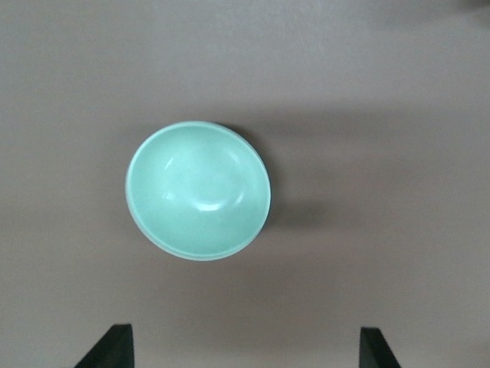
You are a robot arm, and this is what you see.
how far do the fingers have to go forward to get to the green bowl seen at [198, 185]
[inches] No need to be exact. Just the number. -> 10
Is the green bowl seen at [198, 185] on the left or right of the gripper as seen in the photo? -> left
